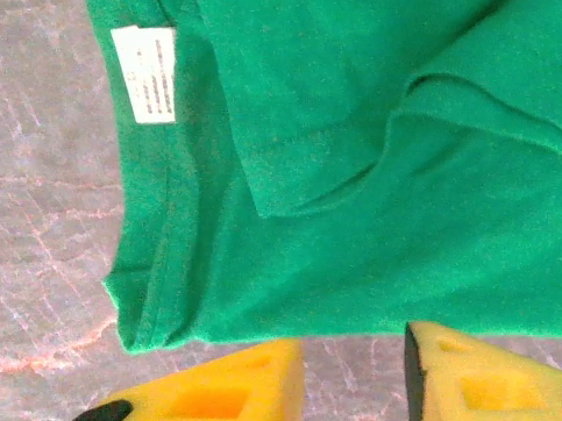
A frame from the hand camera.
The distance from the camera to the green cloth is 5 inches.
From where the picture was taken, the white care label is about 6 inches away.
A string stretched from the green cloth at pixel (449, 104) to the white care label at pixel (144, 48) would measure 4 inches.
